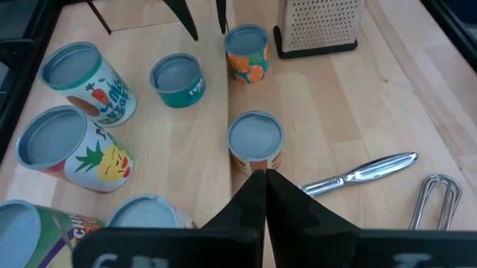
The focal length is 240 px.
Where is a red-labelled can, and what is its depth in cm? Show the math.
Pixel: (254, 141)
Edges: (227, 141), (283, 141)
Apparent span = 283 - 227 = 56 px
Physical span: about 6.3 cm
Depth = focal length * physical span / apparent span = 240 * 6.3 / 56 = 27.0 cm
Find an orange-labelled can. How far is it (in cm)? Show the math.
Pixel: (247, 52)
Edges: (246, 24), (246, 83)
Apparent span = 83 - 24 = 59 px
Physical span: about 8.5 cm
Depth = focal length * physical span / apparent span = 240 * 8.5 / 59 = 34.6 cm
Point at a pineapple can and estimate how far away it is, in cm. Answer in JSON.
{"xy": [71, 145], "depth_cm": 21.4}
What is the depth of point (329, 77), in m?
0.369
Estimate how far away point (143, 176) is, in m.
0.276
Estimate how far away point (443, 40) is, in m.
0.379
